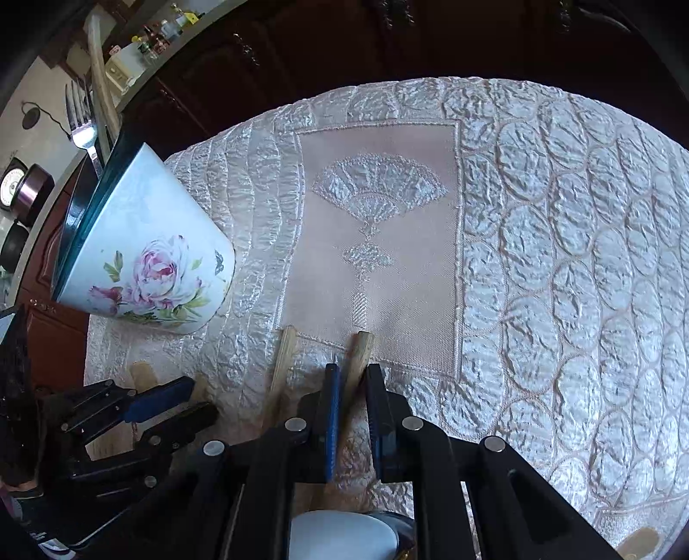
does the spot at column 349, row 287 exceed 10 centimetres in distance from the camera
Yes
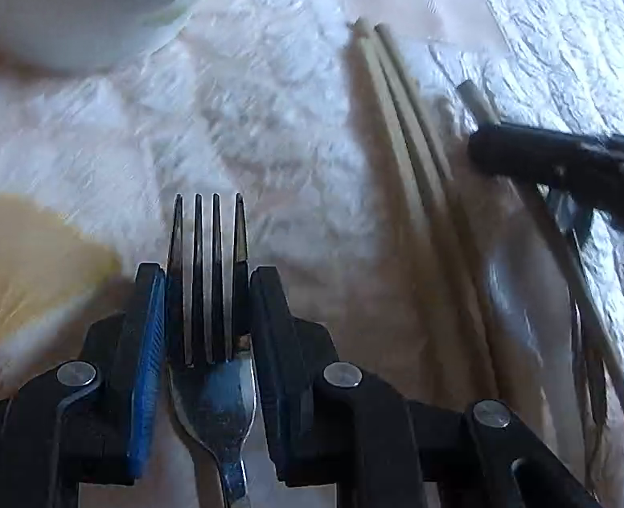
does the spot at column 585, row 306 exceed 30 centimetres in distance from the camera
No
